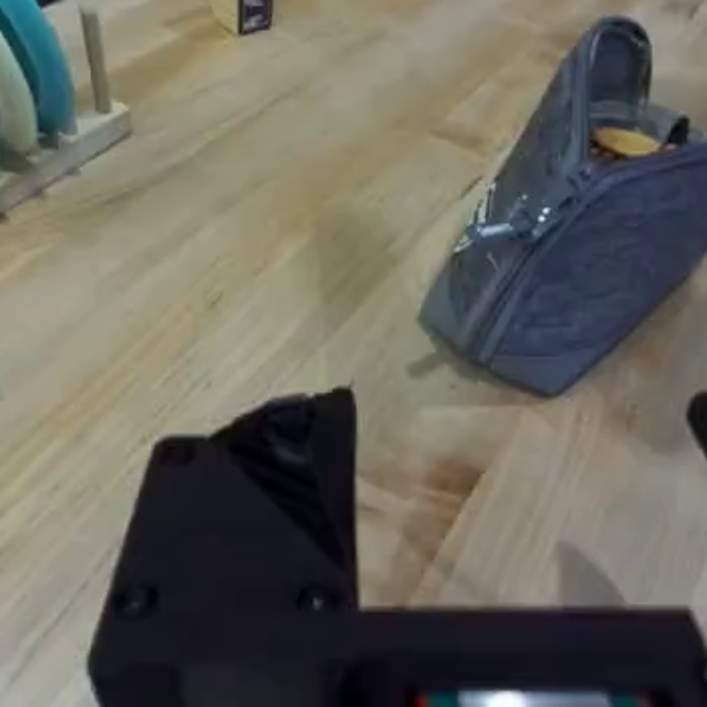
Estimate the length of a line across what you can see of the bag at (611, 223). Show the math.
Real size ~ 10.9 cm
Edge pixels: (505, 160), (692, 271)
Apparent size = sqrt((692 - 505)**2 + (271 - 160)**2) = 217 px
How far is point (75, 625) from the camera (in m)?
0.24
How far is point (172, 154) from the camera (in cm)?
41.2
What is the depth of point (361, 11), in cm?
55.9
